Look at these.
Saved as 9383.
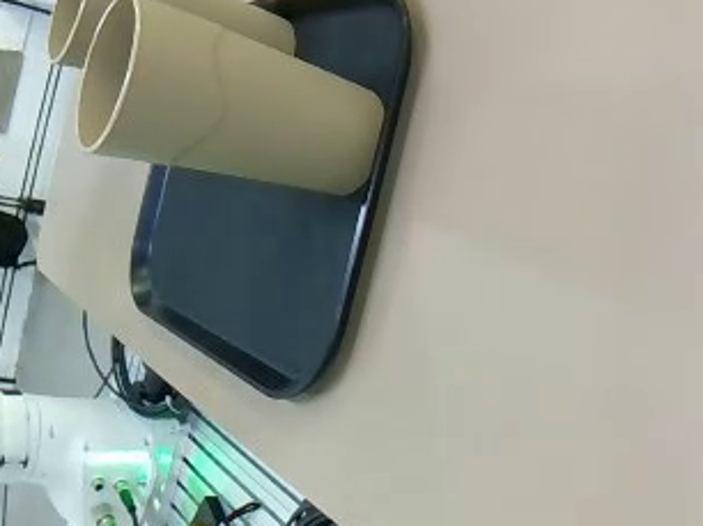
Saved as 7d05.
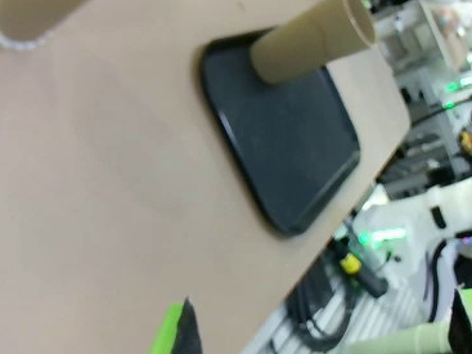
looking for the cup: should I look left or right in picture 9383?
Left.
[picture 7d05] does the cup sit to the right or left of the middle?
Right.
